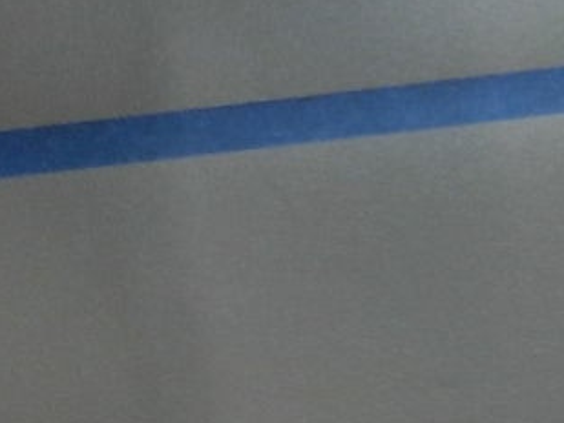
What distance is pixel (356, 174) from the camera at, in mm? Roughly is fine. Number only. 179
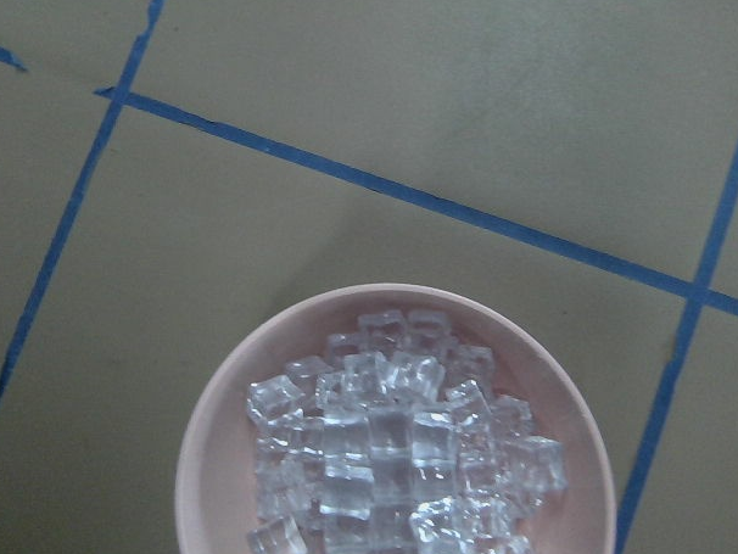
What distance is pixel (566, 290) from the camera at, in mm? Roughly is fine. Number only. 357
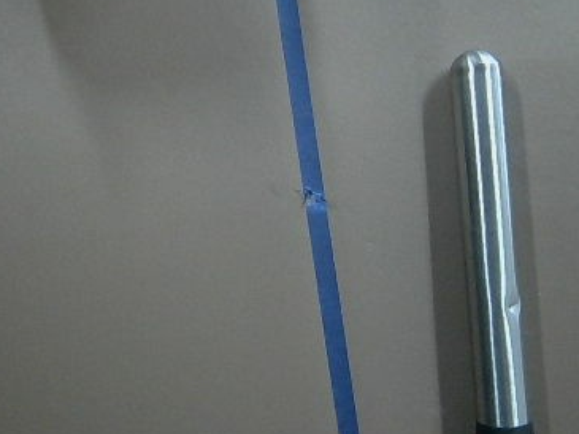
What distance is pixel (108, 184) from the camera at, in mm? Roughly is fine. Number only. 350
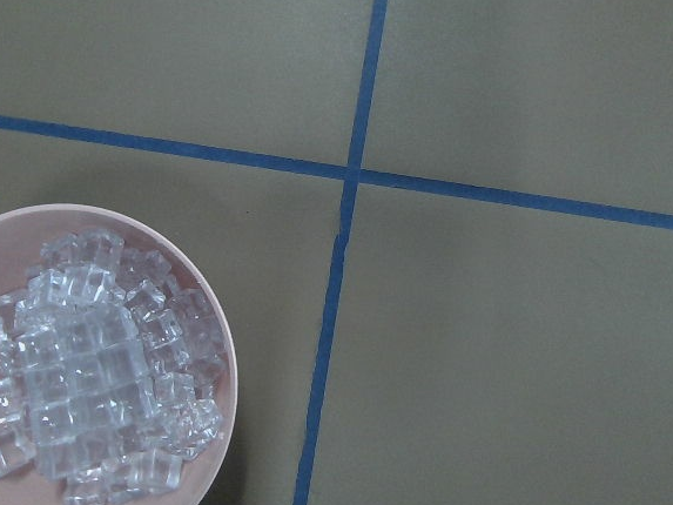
What distance is pixel (592, 125) from the camera at, in mm? Roughly is fine. Number only. 399
